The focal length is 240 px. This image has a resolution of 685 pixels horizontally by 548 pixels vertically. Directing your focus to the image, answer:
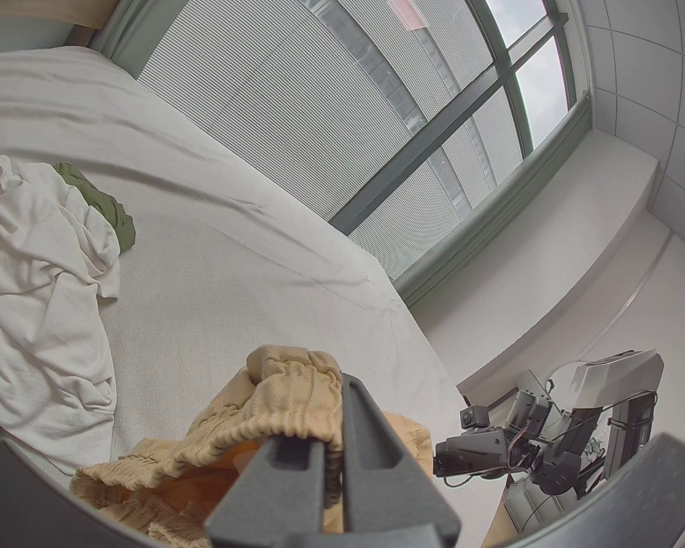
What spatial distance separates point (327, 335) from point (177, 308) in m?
0.321

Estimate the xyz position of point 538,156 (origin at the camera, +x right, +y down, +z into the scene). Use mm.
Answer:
(1595, -899, 1476)

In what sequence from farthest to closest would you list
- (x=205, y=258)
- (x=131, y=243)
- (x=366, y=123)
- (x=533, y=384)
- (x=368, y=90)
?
(x=533, y=384) → (x=366, y=123) → (x=368, y=90) → (x=205, y=258) → (x=131, y=243)

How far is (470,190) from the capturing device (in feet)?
5.318

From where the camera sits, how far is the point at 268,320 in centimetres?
40.3

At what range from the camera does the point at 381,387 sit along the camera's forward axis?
530 mm

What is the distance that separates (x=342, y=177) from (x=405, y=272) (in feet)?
3.015

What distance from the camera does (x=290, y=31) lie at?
0.740 metres

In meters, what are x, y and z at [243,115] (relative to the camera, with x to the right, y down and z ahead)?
(-0.460, -0.739, 0.921)

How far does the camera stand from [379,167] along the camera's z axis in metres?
1.394

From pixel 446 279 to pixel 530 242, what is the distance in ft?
2.597

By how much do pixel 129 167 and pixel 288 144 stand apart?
91.9 centimetres

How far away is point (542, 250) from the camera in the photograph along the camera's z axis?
1.619 metres

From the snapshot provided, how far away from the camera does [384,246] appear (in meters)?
1.690

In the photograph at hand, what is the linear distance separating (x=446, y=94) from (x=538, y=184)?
48.12 inches

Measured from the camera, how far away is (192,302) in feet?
0.979

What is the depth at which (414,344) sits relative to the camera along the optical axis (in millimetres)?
964

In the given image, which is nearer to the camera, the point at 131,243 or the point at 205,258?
the point at 131,243

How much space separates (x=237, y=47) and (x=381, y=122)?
2.763 feet

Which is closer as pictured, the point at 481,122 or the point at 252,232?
the point at 252,232

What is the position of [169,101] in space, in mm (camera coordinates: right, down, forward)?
(-758, -746, 733)

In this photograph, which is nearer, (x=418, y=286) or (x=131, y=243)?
(x=131, y=243)

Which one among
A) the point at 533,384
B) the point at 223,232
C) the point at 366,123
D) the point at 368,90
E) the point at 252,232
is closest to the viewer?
the point at 223,232
